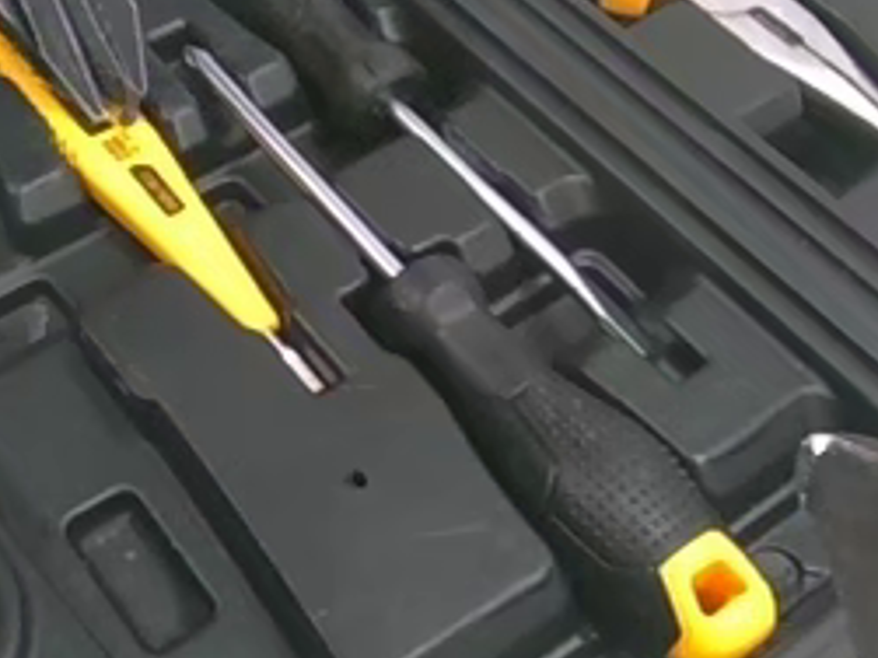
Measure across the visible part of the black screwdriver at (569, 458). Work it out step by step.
Actual span ≈ 12.2 cm
Edges: (286, 175), (756, 645)
Span in the image = √((756 - 286)² + (645 - 175)²) = 665 px
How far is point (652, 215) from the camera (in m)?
0.255
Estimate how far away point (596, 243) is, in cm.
26.3
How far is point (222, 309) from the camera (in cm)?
25.2
